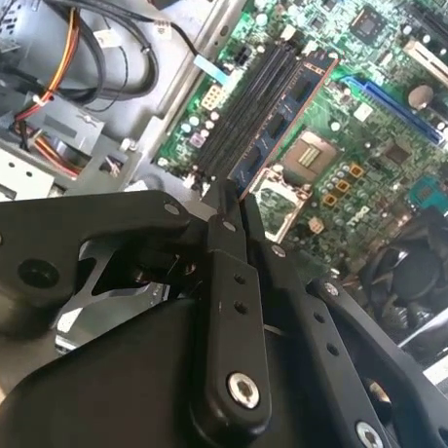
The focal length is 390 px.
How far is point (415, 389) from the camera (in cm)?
8.6
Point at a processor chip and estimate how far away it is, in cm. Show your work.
Pixel: (368, 24)
Endpoints: (357, 16), (379, 34)
Span in pixels = √((379 − 357)² + (34 − 16)²) = 28 px
True span ≈ 2.3 cm
Depth = focal length × true span ÷ span in pixels = 390 × 2.3 ÷ 28 = 32.0 cm
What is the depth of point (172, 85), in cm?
34.2
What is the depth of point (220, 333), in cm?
7.1
